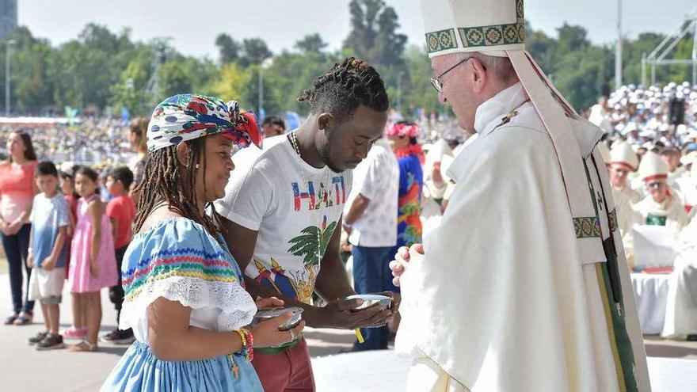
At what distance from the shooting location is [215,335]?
260 cm

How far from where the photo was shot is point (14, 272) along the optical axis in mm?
8992

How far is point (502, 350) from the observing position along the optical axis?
251 centimetres

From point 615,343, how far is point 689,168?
1003cm

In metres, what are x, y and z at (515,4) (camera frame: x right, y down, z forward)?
(0.48, -0.56, 2.86)

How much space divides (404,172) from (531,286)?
5653mm

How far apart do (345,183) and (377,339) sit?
4.12m

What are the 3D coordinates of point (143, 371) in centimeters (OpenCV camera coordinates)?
(-54, 47, 263)

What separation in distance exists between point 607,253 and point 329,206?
104 cm

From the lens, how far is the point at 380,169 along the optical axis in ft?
24.9

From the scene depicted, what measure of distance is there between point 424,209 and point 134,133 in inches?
144

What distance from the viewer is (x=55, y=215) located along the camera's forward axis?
809 cm

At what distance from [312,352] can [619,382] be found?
5.46 m

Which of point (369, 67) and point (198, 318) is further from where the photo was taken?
point (369, 67)

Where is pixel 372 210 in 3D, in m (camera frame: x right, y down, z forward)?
(0.19, 0.11, 7.61)

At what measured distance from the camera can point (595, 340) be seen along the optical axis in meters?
2.63

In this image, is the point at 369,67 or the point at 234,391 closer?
the point at 234,391

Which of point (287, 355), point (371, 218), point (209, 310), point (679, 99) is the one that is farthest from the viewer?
point (679, 99)

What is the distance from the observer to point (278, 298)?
320 centimetres

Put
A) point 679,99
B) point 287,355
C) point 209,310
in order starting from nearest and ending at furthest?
point 209,310 → point 287,355 → point 679,99

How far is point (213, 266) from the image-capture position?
2.59 meters

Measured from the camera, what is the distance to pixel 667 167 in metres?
9.99

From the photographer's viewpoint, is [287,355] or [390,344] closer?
[287,355]
